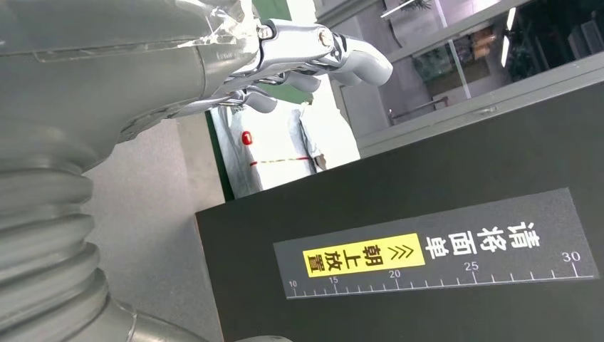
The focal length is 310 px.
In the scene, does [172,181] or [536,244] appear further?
[172,181]

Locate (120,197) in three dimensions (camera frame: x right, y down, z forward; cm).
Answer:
(-14.5, 2.3, 24.3)

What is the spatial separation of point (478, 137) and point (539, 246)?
0.210ft

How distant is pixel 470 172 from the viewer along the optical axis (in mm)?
174

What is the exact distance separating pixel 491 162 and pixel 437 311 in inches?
3.74

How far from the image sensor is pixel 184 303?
0.863 feet

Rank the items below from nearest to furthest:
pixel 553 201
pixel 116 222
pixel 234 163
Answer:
pixel 553 201 < pixel 116 222 < pixel 234 163

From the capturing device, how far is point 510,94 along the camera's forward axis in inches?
78.83

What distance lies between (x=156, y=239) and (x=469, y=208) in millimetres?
237

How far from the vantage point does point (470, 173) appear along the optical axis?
0.570ft

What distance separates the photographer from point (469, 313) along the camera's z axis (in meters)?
0.18

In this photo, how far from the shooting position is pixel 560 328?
0.512 ft

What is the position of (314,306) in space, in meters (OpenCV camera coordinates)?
(0.009, 0.105, 0.233)

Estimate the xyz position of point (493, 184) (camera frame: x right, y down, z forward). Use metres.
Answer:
(0.105, 0.009, 0.168)

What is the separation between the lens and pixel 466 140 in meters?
0.17

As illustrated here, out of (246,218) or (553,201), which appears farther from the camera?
(246,218)

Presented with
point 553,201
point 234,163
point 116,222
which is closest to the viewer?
point 553,201

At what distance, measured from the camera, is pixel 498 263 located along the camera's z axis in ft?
0.55

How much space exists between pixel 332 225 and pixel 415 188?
0.211ft

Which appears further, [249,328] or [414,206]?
[249,328]

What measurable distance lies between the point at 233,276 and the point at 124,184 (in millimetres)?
121

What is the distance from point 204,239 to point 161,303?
0.07 meters

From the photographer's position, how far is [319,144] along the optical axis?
450 mm
